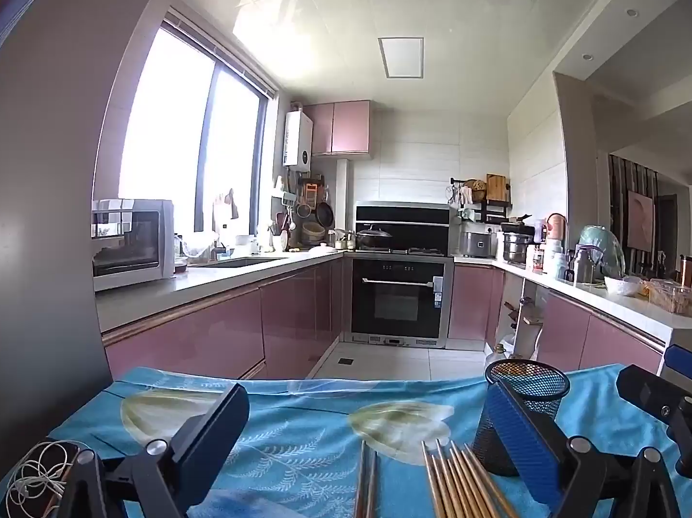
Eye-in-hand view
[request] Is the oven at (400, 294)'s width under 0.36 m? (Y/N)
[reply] N
